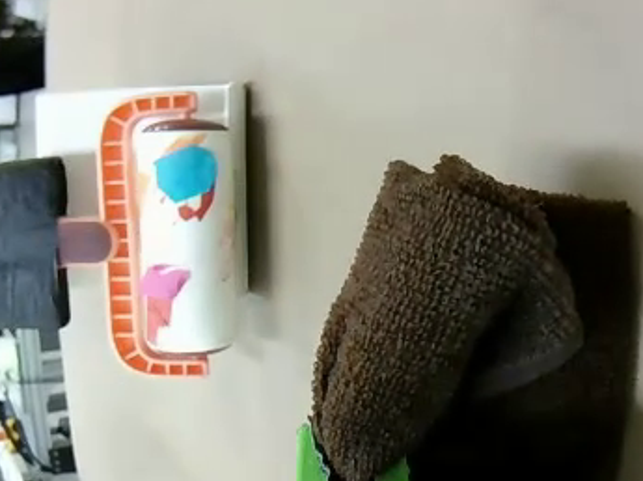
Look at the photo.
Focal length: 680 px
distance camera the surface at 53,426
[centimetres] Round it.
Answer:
Around 200 cm.
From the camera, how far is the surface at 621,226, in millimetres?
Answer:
176 mm, roughly.
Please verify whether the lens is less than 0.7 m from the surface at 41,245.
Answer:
yep
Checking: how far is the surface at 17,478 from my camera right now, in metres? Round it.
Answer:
Looks like 1.98 m.
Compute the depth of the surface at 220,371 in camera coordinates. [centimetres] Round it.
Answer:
Maybe 40 cm.
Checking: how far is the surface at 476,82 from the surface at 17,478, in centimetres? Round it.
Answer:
Close to 220 cm.
